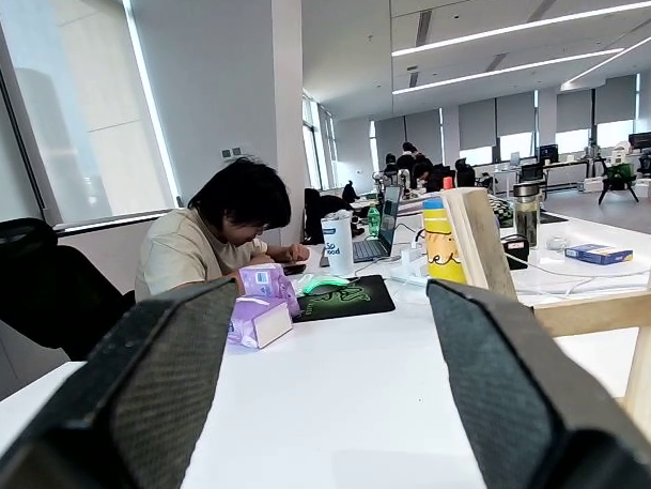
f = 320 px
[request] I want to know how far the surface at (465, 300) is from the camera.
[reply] The depth of the surface at (465, 300) is 7 centimetres.
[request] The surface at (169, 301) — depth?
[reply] The depth of the surface at (169, 301) is 7 centimetres.
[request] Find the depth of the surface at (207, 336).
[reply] From the lens, the surface at (207, 336) is about 8 centimetres away.
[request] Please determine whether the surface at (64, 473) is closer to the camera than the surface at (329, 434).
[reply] yep
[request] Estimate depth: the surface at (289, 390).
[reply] The image puts the surface at (289, 390) at a depth of 43 centimetres.
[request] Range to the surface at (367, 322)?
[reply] From where the picture was taken, the surface at (367, 322) is about 60 centimetres away.
